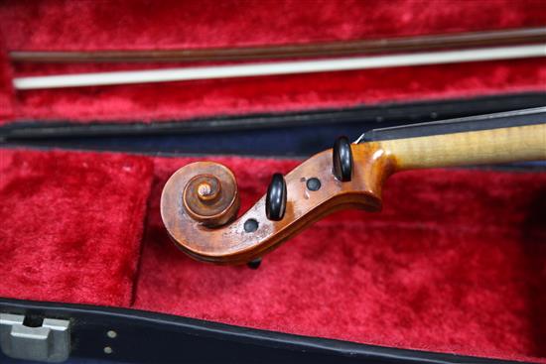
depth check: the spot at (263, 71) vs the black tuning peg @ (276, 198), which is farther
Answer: the spot at (263, 71)
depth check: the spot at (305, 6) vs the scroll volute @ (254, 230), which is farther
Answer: the spot at (305, 6)
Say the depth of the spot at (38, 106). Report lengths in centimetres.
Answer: 54.9 centimetres
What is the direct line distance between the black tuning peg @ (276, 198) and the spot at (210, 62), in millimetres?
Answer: 157 millimetres
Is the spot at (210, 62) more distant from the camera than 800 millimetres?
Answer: nope
